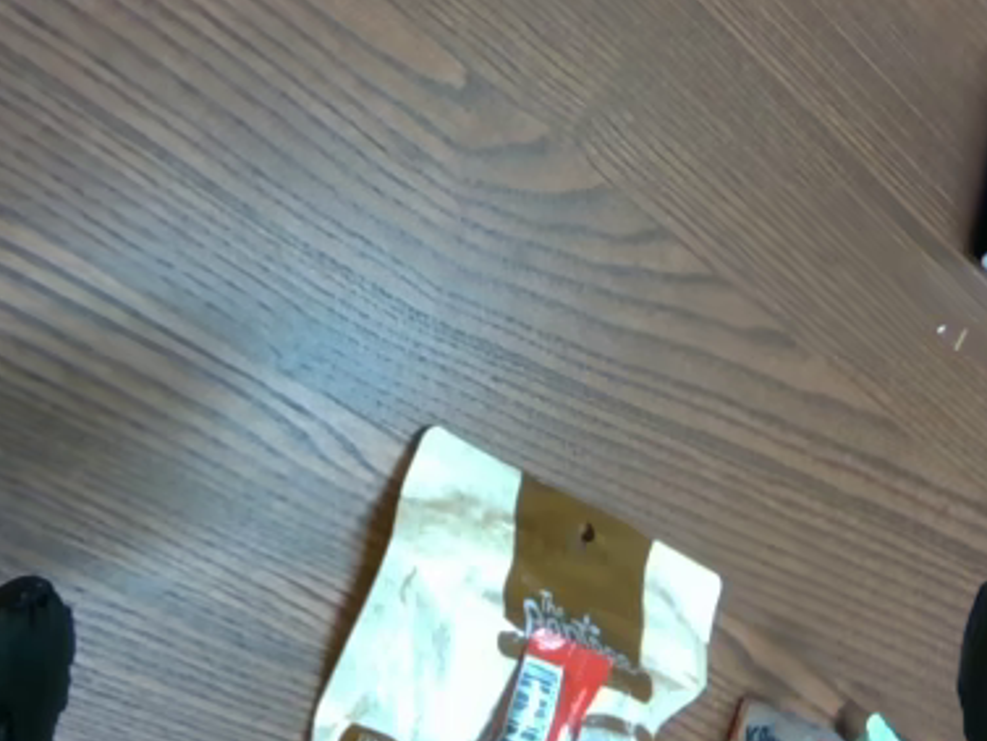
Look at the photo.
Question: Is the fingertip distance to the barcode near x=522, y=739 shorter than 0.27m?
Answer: Yep.

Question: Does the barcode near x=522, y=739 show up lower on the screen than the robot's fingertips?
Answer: Yep.

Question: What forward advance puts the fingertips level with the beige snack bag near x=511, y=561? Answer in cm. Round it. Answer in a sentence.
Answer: In the pointing direction, the distance still to close between the jaws and the beige snack bag near x=511, y=561 is 15cm.

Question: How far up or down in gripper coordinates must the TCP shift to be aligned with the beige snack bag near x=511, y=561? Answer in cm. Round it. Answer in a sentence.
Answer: In the tool frame, the vertical correction needed to align with the beige snack bag near x=511, y=561 is 12cm down.

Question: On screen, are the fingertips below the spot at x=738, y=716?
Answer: Nope.

